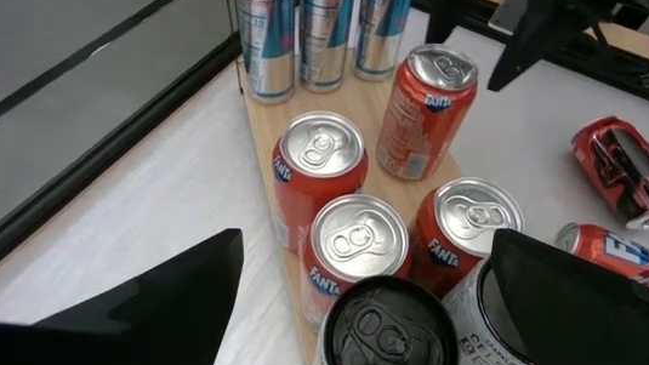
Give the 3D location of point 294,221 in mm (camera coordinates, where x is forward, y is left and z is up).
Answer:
(278, 21, -27)

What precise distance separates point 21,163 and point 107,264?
4.771 feet

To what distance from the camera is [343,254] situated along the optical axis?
0.212 m

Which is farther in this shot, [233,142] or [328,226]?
[233,142]

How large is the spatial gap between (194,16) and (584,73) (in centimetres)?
193.6

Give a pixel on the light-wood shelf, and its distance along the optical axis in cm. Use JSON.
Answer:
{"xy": [267, 136], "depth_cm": 41.0}

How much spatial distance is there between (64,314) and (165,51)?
204.1 cm

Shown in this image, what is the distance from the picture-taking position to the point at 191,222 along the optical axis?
0.396 m

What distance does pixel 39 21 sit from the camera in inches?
75.86

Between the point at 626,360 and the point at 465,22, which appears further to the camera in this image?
the point at 465,22

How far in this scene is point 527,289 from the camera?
0.089 metres

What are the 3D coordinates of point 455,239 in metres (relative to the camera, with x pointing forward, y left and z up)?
(0.216, -0.072, -0.031)

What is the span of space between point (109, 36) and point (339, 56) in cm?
191.7

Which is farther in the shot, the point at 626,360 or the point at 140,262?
the point at 140,262

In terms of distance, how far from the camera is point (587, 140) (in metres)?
0.447

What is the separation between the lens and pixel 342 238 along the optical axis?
217mm

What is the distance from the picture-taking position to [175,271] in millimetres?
78

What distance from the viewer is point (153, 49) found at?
1.868 metres
